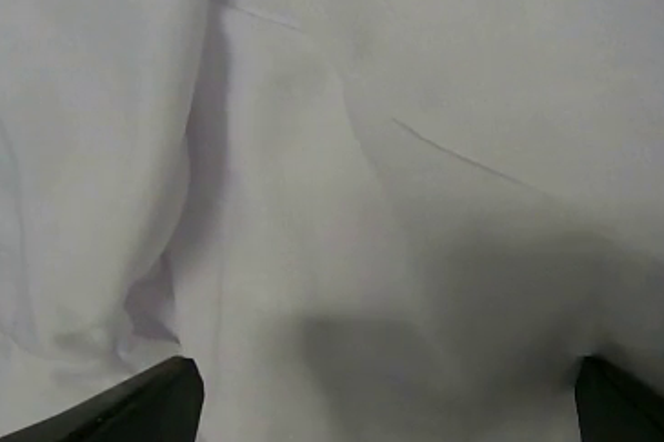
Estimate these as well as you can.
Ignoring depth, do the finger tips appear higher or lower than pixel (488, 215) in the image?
lower
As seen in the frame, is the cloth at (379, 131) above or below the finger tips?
above
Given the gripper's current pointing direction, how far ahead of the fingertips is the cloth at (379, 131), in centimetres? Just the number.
3.4
